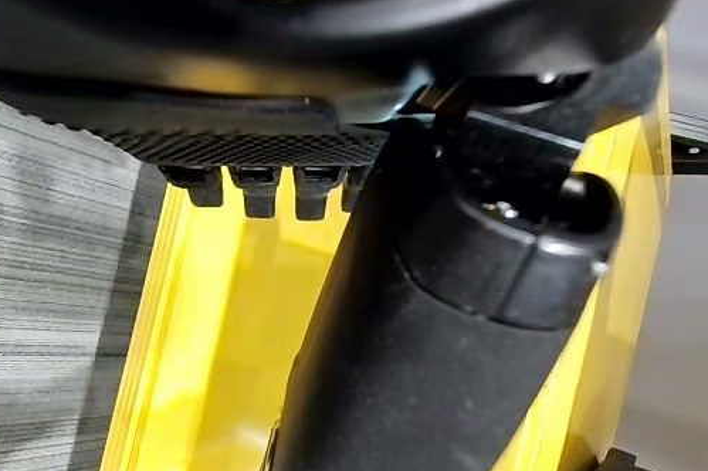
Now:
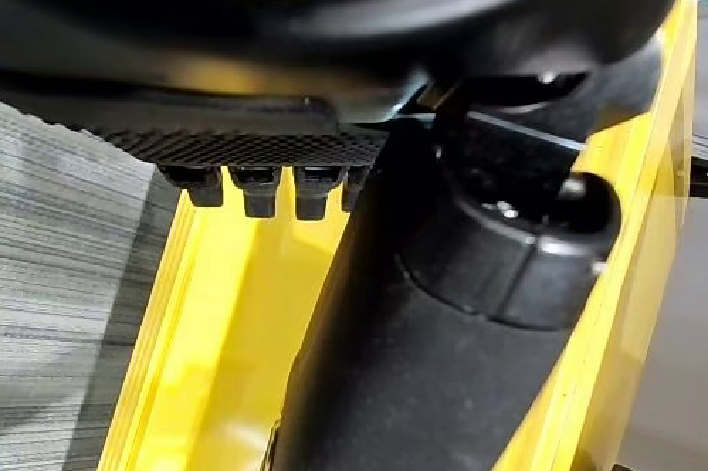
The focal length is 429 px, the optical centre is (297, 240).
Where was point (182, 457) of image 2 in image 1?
[182, 464]
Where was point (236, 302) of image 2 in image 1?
[226, 307]
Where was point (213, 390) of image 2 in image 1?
[209, 396]
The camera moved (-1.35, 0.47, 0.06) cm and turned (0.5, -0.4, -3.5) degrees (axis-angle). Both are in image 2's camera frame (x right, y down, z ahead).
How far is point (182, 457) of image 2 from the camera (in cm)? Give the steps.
Match in image 1: (182, 464)
Lens distortion: small
Corrected for the turn = (182, 464) rotated by (-0.5, 0.4, 3.5) degrees = (171, 461)
Shift in x = 171 - 182 = -11 px
Pixels from centre = 171 - 297 = -126 px
Depth = (focal length * move right - pixels from centre * move ahead) / shift = (429 * (-1.35) - (-126) * 0.06) / (-11) = (-579.15 - (-7.56)) / (-11) = -571.59 / (-11) = 52.0 cm
